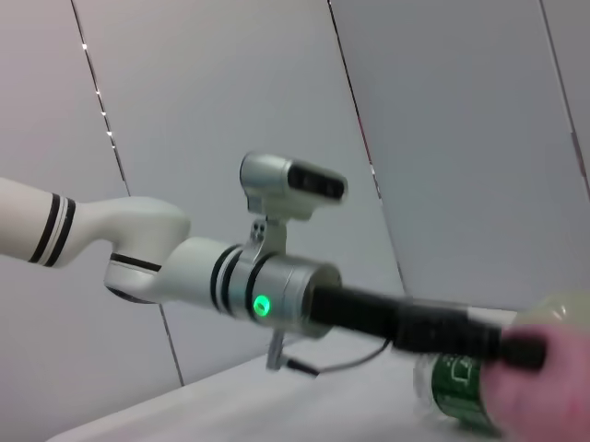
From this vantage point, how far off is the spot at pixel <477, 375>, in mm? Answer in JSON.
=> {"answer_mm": 422}
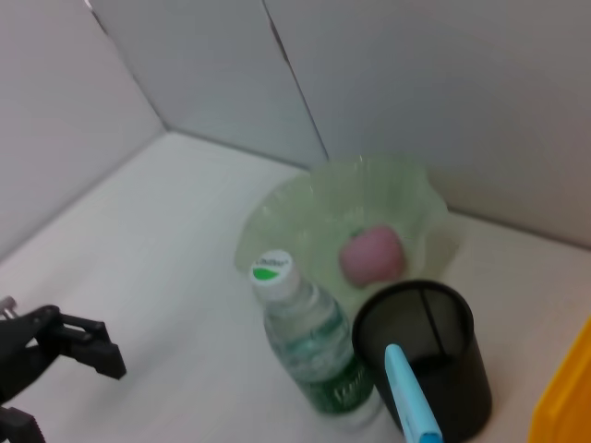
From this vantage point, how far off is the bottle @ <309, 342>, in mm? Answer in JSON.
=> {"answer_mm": 381}
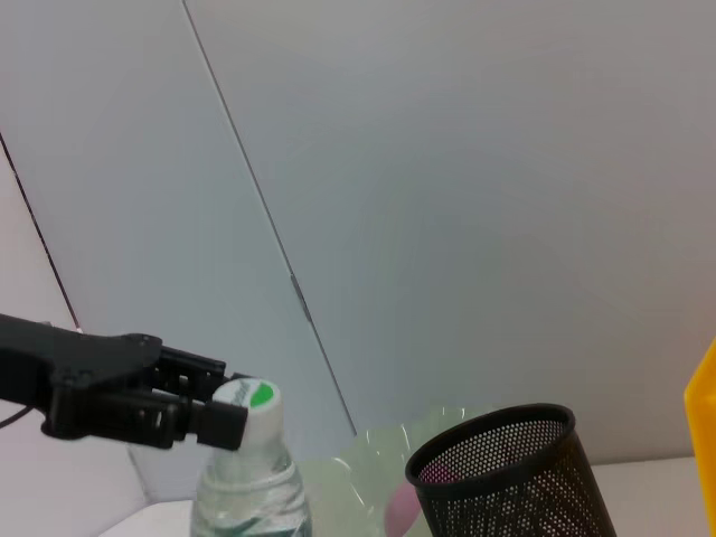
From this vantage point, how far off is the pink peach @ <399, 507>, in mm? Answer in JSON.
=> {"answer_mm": 452}
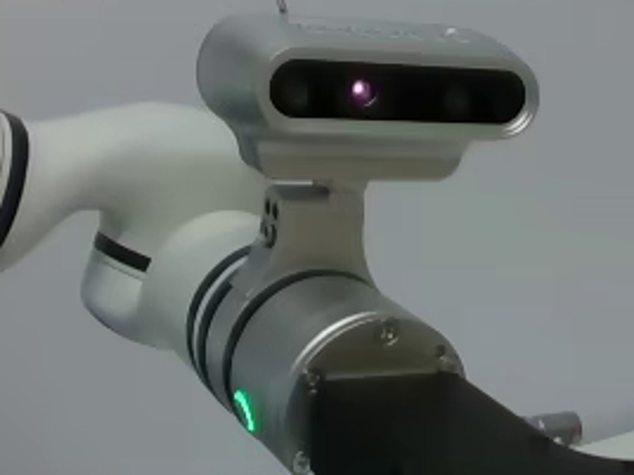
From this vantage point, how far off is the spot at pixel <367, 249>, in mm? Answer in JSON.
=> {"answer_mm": 835}
